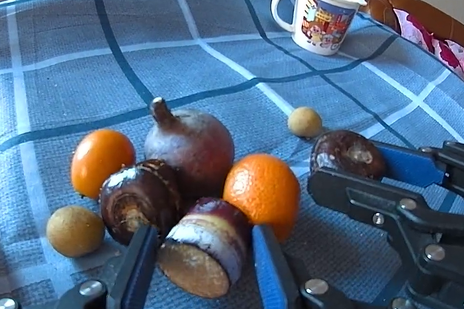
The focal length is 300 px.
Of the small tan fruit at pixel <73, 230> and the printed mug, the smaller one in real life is the small tan fruit.
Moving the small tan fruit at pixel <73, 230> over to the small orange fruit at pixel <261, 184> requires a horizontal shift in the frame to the right.
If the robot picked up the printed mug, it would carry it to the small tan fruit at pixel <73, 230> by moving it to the left in the frame.
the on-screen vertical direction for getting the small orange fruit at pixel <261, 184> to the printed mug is up
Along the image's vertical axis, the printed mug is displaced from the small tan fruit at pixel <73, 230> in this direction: up.
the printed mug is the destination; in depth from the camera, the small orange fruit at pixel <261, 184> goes farther
